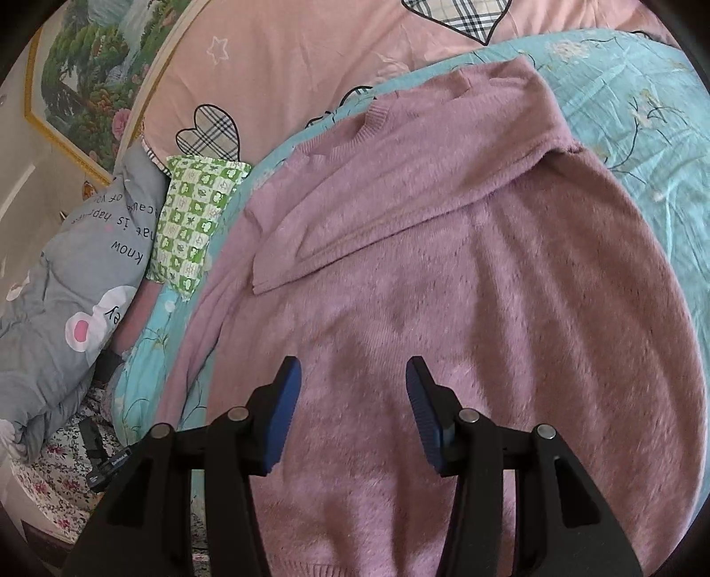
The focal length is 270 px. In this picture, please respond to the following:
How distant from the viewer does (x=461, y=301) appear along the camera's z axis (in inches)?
6.82

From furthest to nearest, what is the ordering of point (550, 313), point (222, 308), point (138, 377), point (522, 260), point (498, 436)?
point (138, 377)
point (222, 308)
point (522, 260)
point (550, 313)
point (498, 436)

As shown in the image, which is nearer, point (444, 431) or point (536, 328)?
point (444, 431)

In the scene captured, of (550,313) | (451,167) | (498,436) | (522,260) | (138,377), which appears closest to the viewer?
(498,436)

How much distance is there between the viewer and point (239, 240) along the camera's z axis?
361 mm

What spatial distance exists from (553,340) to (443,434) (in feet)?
0.325

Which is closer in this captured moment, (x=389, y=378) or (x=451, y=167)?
(x=389, y=378)

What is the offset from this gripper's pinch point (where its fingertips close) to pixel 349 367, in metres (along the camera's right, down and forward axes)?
(-0.004, 0.013, 0.061)

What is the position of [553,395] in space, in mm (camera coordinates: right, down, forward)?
(103, 51, 107)

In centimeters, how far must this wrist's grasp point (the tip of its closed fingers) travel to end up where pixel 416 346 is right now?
6.3

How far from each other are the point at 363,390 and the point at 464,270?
0.356ft

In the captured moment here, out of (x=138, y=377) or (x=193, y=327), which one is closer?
(x=193, y=327)

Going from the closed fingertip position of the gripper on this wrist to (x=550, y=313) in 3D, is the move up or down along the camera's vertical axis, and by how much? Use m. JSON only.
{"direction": "up", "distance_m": 0.028}

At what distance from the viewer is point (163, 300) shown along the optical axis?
0.572 metres

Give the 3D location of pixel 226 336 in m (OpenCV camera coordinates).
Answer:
(-0.139, 0.042, 0.277)

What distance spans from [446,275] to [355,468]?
0.478 ft

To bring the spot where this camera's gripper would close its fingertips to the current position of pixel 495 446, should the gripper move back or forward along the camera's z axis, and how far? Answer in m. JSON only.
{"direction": "back", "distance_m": 0.069}

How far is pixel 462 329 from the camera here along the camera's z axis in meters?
0.165

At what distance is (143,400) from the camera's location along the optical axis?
43.3cm

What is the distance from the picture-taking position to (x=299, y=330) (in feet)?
0.752

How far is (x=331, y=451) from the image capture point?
0.541ft

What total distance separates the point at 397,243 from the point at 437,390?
157mm

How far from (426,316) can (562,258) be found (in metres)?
0.102

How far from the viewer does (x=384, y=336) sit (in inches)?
7.57

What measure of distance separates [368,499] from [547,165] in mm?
273

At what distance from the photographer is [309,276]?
26.3 centimetres

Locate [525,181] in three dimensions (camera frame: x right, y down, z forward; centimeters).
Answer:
(13.8, -9.3, 17.5)
